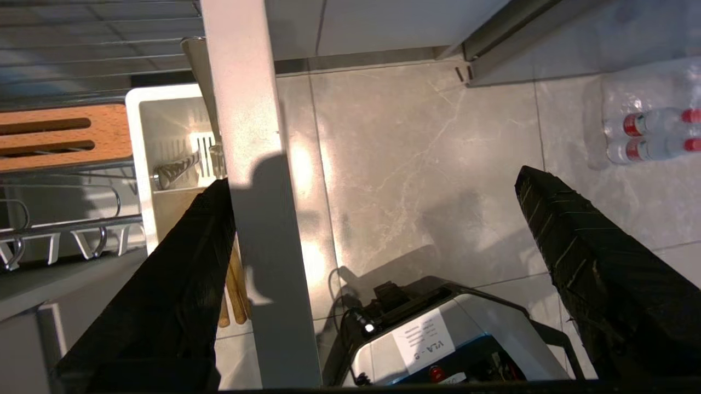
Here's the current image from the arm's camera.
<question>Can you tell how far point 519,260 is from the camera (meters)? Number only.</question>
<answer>0.936</answer>
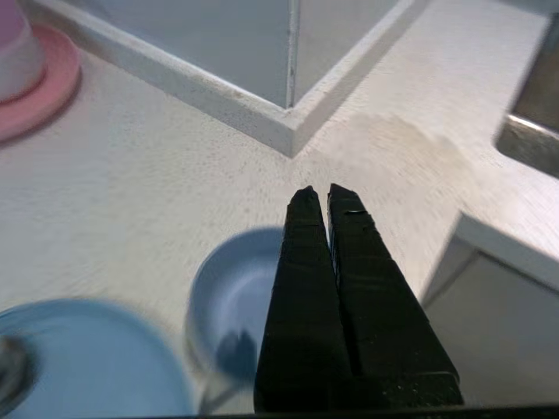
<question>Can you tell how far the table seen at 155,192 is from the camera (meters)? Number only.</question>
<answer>0.364</answer>
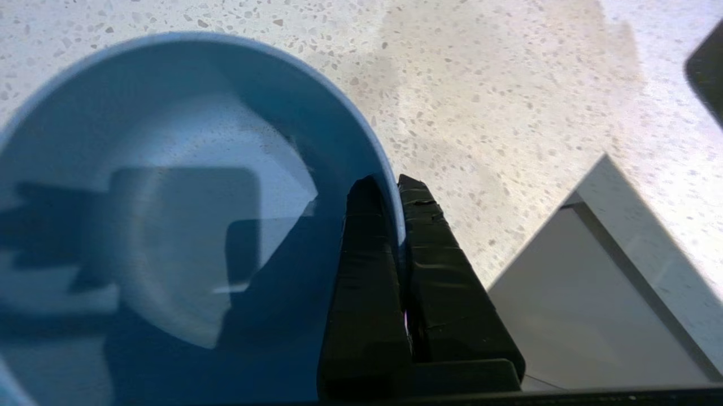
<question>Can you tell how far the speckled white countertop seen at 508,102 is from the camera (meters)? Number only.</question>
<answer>0.221</answer>
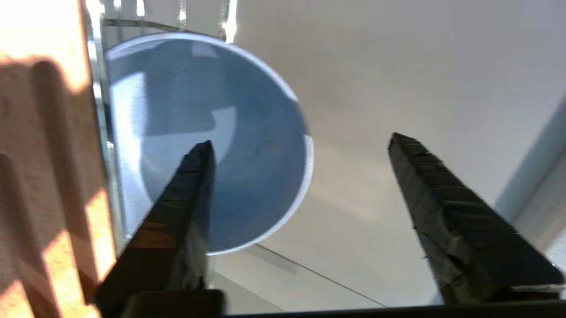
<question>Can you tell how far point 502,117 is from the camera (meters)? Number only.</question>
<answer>0.211</answer>
